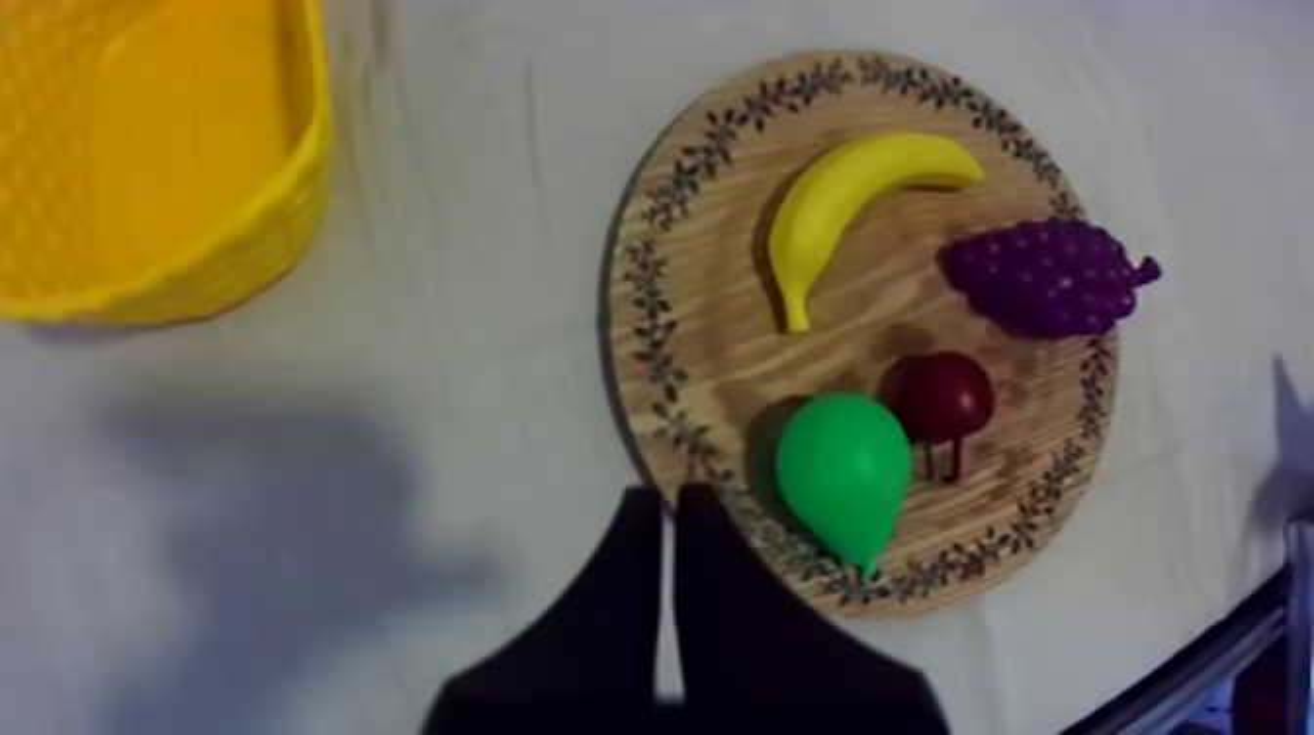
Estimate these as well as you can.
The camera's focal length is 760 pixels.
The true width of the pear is 6.6 centimetres.
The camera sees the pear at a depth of 34.3 centimetres.
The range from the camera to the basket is 34.1 centimetres.
